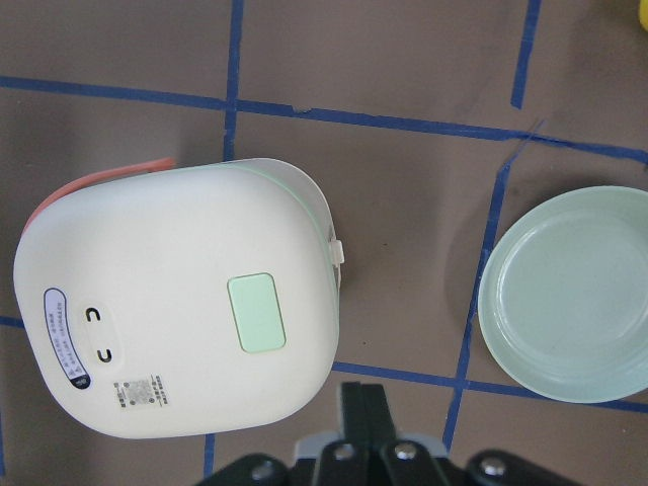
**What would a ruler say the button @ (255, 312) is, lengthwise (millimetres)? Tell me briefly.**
Approximately 45mm.

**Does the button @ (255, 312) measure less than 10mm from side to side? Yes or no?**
No.

